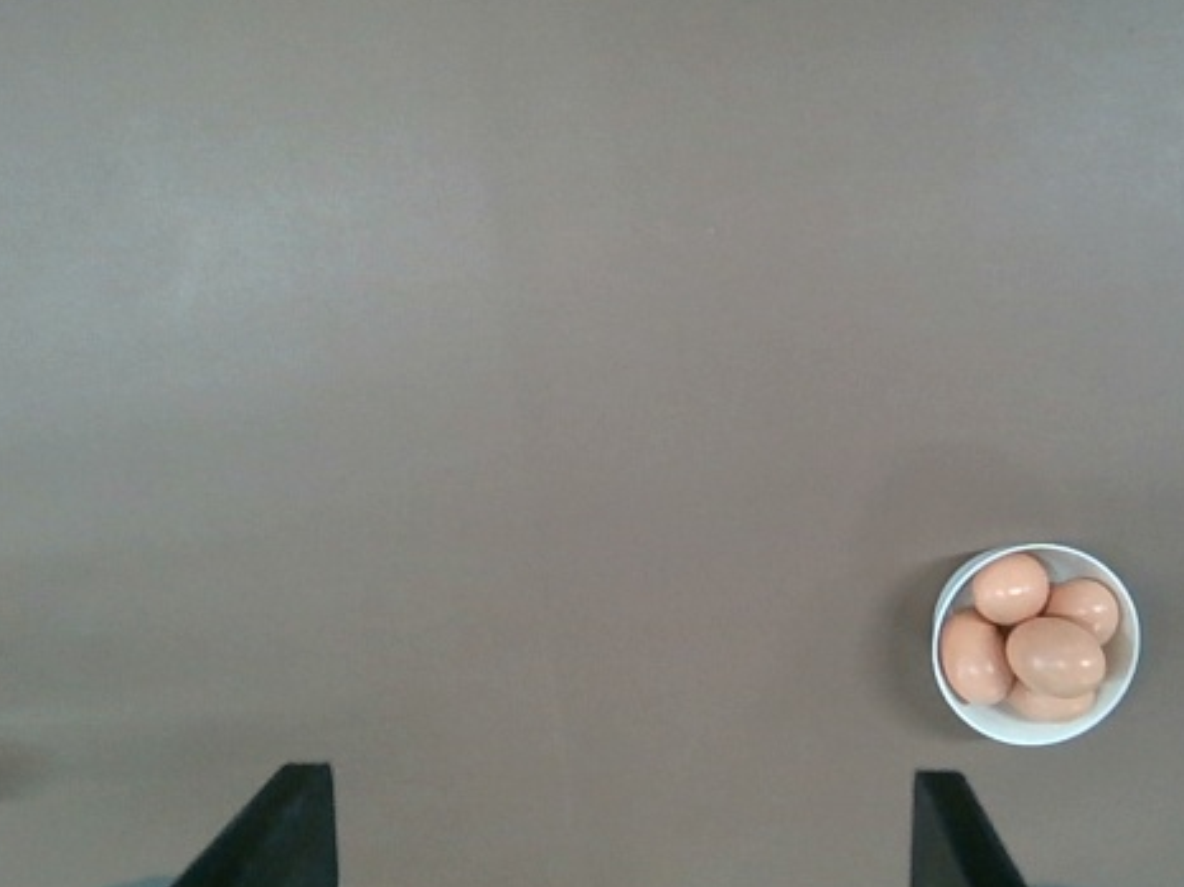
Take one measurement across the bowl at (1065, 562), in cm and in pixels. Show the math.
Real size: about 11.5 cm
Endpoints: (1036, 545), (1036, 745)
Size in pixels = 745 - 545 = 200 px
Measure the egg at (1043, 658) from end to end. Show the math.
Real size: about 5.0 cm
Endpoints: (1009, 658), (1103, 658)
Size in pixels = 1103 - 1009 = 94 px
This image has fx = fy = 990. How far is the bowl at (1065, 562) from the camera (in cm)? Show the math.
Depth = focal length * real size / size in pixels = 990 * 11.5 / 200 = 56.9 cm
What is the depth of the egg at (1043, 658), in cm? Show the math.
Depth = focal length * real size / size in pixels = 990 * 5.0 / 94 = 52.7 cm
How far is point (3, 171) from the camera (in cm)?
56.6
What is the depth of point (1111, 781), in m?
0.611
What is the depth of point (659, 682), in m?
0.604
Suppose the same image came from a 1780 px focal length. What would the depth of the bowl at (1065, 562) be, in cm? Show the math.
Depth = focal length * real size / size in pixels = 1780 * 11.5 / 200 = 102.3 cm
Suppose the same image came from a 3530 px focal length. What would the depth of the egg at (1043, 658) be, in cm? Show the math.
Depth = focal length * real size / size in pixels = 3530 * 5.0 / 94 = 187.8 cm
